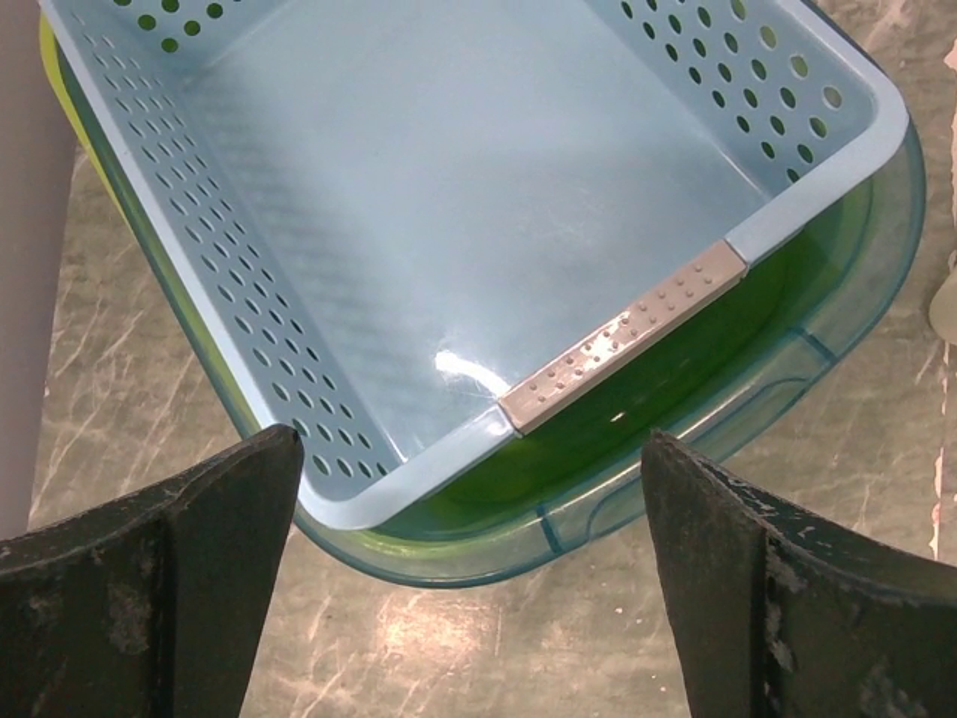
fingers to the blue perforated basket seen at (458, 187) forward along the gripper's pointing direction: 172 mm
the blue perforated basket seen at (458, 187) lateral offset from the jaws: 13 mm to the left
